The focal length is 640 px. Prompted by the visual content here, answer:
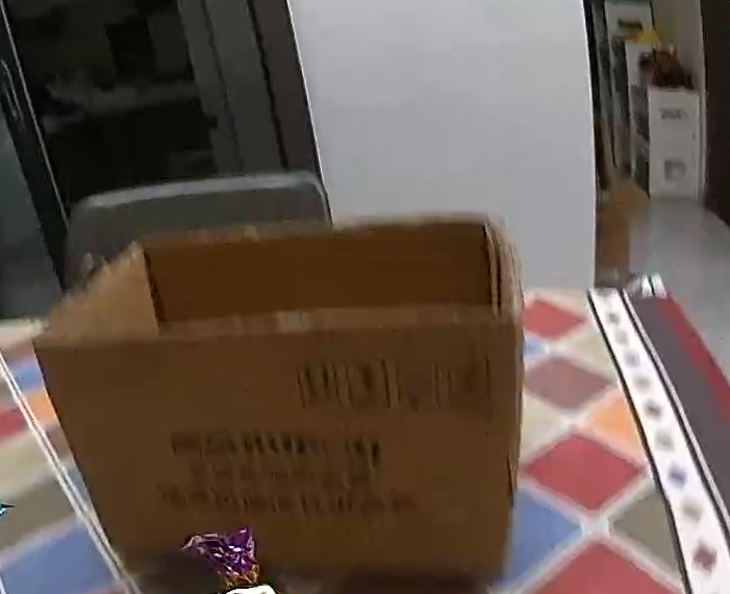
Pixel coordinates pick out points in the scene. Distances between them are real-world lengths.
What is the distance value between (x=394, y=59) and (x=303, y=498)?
1136mm

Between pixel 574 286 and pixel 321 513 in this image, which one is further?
pixel 574 286

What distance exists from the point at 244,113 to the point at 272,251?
4.067ft

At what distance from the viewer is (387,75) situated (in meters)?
1.28

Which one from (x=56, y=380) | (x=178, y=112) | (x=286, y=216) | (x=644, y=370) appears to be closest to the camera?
(x=56, y=380)

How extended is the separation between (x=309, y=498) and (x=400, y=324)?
0.10m

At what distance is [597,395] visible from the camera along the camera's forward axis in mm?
460

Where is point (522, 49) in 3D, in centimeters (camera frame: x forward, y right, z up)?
(122.5, 33.2, 51.3)

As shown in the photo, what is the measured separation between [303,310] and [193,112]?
1.66 metres

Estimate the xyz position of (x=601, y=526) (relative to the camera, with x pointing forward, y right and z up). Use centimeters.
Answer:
(33.8, 14.1, -12.4)

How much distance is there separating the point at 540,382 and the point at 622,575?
19.4 centimetres

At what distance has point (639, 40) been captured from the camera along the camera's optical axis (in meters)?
3.28

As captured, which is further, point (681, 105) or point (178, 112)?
point (681, 105)

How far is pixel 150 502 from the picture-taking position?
31.4 centimetres

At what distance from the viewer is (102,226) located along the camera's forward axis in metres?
0.77

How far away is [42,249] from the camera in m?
1.67

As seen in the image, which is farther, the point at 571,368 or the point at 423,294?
the point at 571,368

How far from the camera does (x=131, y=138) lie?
191.7cm

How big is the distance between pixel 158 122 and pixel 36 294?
0.65m

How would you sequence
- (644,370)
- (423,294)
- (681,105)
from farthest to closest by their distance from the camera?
(681,105) > (644,370) > (423,294)

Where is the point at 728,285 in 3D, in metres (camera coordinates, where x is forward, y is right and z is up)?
(2.276, 1.451, 0.125)

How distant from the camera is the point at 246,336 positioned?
26.4 centimetres

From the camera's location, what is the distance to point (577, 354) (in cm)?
51.4
